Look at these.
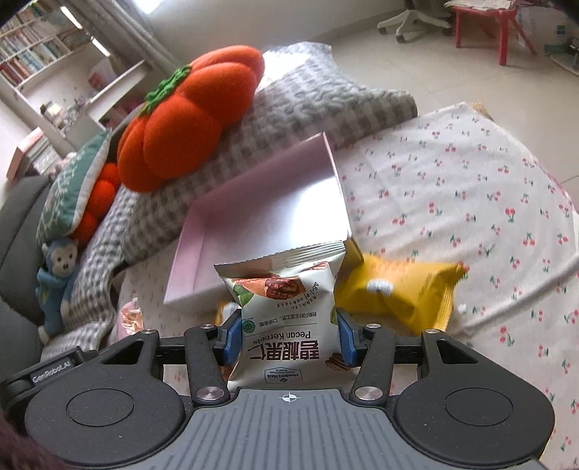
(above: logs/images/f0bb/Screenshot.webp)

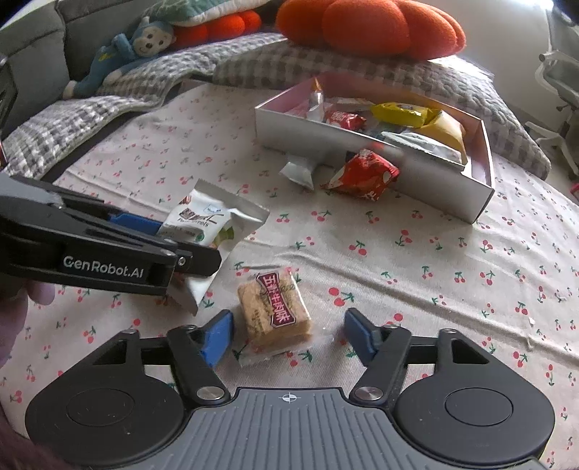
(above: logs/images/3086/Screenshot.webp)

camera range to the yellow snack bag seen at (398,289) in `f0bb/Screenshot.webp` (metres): 0.198
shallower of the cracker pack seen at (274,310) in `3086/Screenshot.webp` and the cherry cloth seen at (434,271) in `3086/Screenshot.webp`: cracker pack
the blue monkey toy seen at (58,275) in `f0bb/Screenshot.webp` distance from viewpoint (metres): 0.543
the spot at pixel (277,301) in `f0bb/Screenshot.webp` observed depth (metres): 0.121
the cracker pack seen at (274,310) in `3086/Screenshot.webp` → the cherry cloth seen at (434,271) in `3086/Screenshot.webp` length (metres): 0.125
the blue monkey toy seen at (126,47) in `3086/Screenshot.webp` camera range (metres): 0.433
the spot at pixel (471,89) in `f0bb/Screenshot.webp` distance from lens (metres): 0.733
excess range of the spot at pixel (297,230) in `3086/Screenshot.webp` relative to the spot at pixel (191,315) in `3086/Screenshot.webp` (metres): 0.041
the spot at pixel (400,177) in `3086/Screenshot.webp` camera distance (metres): 0.227
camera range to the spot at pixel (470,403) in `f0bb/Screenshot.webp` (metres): 0.045
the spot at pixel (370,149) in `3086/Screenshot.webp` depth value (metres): 0.224
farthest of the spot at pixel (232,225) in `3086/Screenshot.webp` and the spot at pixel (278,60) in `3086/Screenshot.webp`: spot at pixel (278,60) in `3086/Screenshot.webp`
